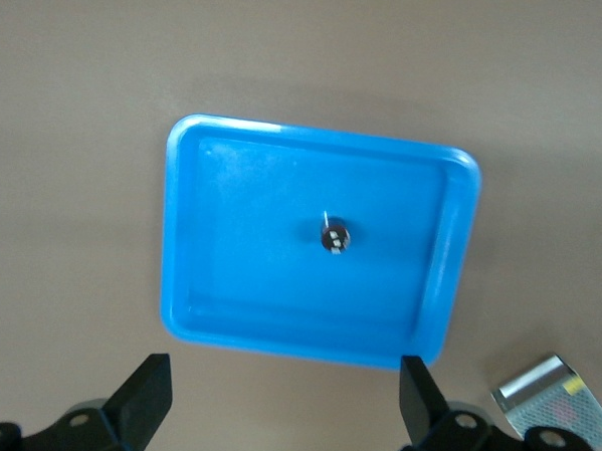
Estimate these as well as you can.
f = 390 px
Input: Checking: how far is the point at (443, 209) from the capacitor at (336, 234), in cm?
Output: 13.3 cm
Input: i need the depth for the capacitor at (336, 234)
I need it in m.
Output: 0.409 m
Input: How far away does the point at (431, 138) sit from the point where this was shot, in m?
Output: 0.428 m
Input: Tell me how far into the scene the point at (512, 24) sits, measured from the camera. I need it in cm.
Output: 39.8 cm
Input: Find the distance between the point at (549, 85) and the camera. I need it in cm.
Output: 41.1 cm
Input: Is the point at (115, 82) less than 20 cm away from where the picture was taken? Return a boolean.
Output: false
